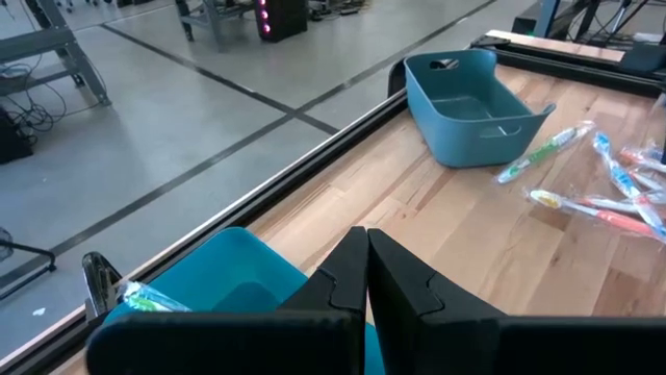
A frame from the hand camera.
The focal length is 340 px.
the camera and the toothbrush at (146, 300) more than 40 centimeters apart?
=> no
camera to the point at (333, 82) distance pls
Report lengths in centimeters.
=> 269.1 centimeters
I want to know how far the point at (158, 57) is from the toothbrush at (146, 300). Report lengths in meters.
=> 3.783 meters
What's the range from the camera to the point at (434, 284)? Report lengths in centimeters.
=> 6.8 centimeters
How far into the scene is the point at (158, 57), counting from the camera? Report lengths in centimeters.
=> 335.2 centimeters
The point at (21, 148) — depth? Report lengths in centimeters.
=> 215.3 centimeters
